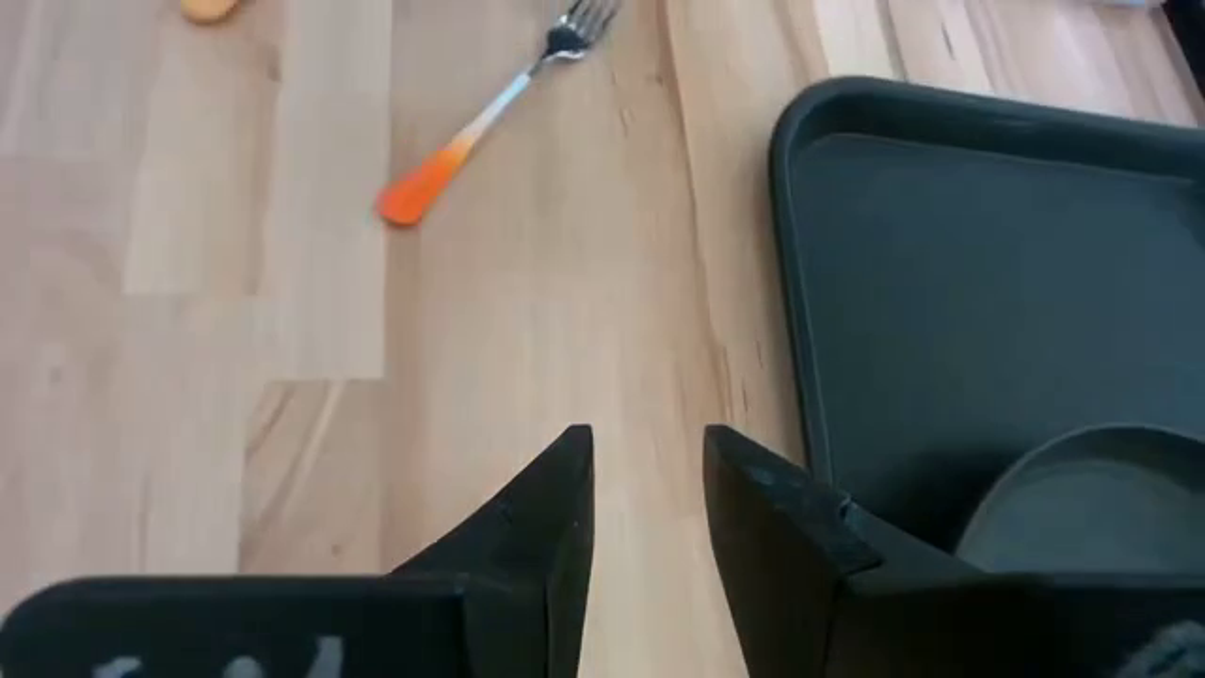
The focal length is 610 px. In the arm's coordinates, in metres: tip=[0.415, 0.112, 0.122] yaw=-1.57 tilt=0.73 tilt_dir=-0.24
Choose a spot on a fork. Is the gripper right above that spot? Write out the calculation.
Fork: at (575, 34)
Going straight down, the gripper lands at: (554, 507)
Error right in the image ≈ 0.002 m
Error up in the image ≈ 0.227 m
Image right, in the arm's axes = (cos(yaw), sin(yaw)) = (cos(-1.57), sin(-1.57)) = (0.001, -1.000)
Image up, in the arm's axes = (-sin(yaw), cos(yaw)) = (1.000, 0.001)
Move = error right × image right + error up × image up = 0.002 × (0.001, -1.000) + 0.227 × (1.000, 0.001) = (0.227, -0.002) m
Goal = tip + move = (0.415, 0.112) + (0.227, -0.002) = (0.642, 0.110) m
Length of the move = √(0.227² + (-0.002)²) = 0.227 m
Lined up (within 0.02 m)? 0.227 ≥ 0.02, so no
